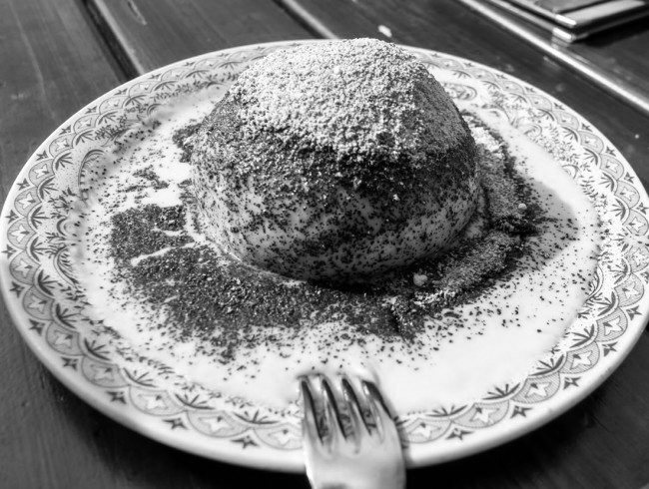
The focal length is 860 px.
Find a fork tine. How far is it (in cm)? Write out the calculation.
Pixel: (331, 414)
Opposite edges: (324, 375), (336, 446)
Size in the image = √((336 − 324)² + (446 − 375)²) = 72 px
True size ≈ 2.3 cm
Distance from the camera = focal length × true size ÷ size in the image = 860 × 2.3 ÷ 72 = 27.5 cm
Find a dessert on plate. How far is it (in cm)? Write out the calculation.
Pixel: (335, 163)
Opposite edges: (194, 171), (475, 155)
Size in the image = √((475 − 194)² + (171 − 155)²) = 281 px
True size ≈ 10.9 cm
Distance from the camera = focal length × true size ÷ size in the image = 860 × 10.9 ÷ 281 = 33.4 cm
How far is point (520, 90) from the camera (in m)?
0.44
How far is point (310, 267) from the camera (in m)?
0.34
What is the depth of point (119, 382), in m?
0.28
